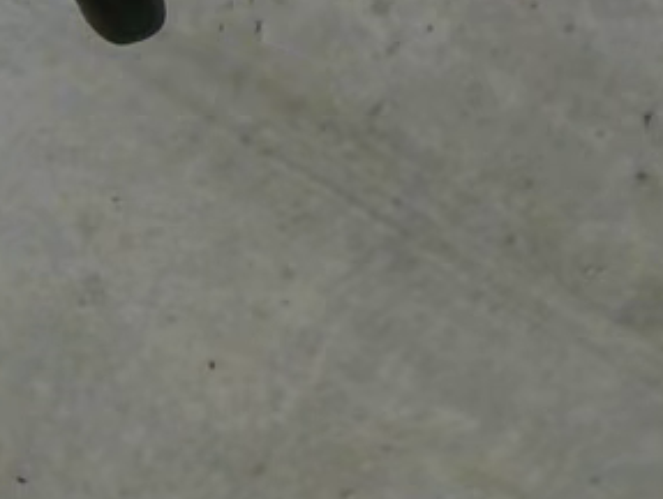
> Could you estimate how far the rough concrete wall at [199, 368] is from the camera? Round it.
About 55 cm.
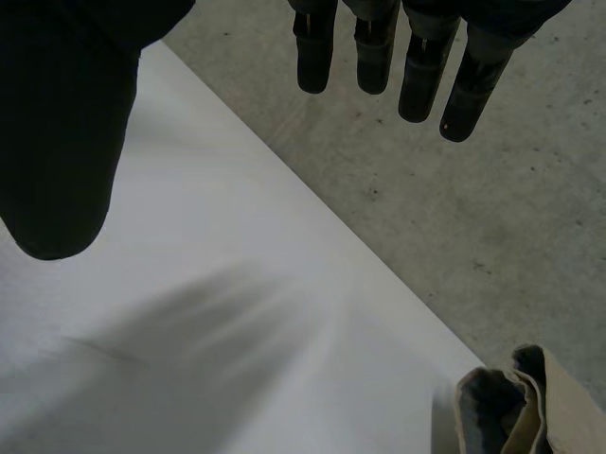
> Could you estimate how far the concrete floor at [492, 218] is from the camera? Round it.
About 57 cm.
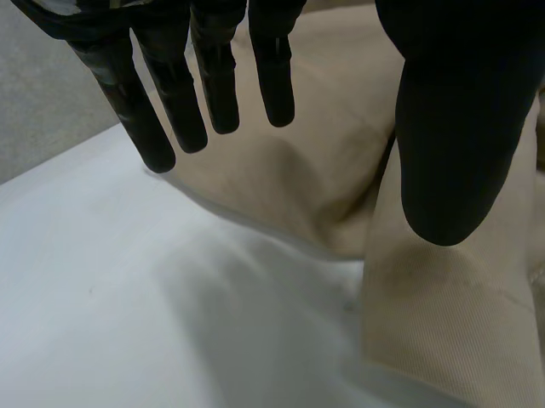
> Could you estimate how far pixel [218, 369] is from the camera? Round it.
About 20 cm.
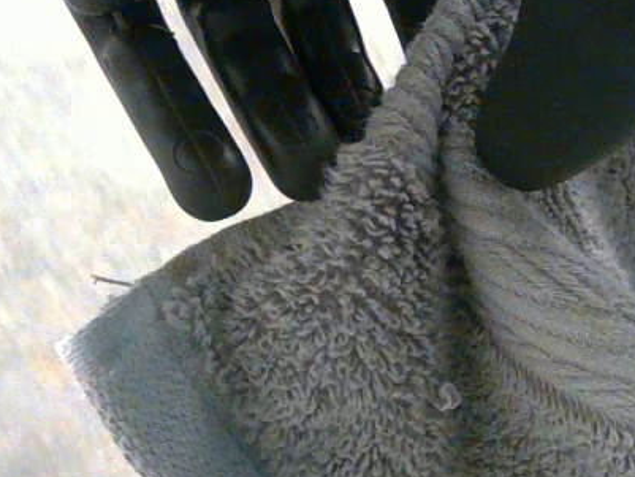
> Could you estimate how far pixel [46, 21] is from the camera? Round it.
About 62 cm.
